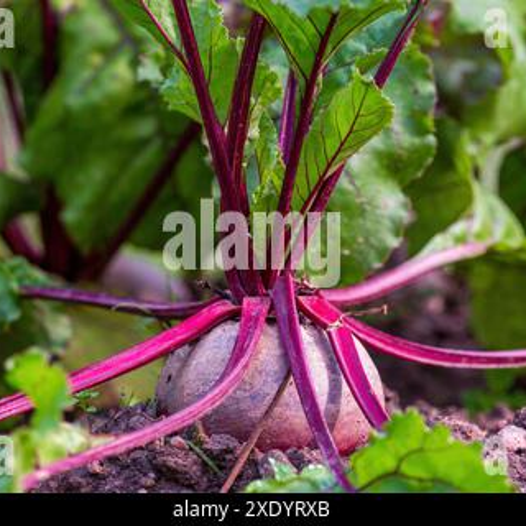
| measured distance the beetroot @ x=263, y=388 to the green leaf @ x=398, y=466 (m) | 0.087 |
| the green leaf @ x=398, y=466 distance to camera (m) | 0.517 |
